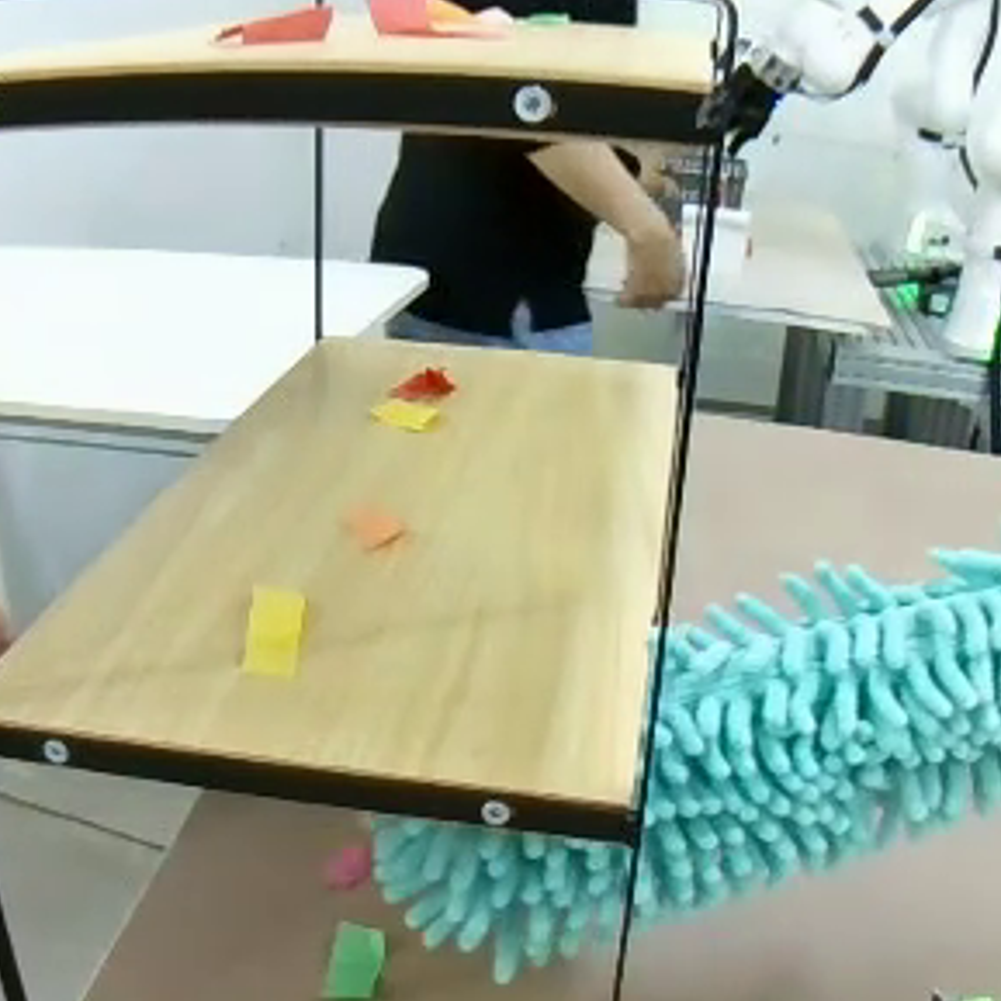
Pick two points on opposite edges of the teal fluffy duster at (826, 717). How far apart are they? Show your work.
True size ≈ 8.6 cm
Edges: (791, 613), (872, 849)
Size in the image = √((872 - 791)² + (849 - 613)²) = 250 px
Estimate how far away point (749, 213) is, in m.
2.21
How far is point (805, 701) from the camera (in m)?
0.40
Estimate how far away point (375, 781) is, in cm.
33.2
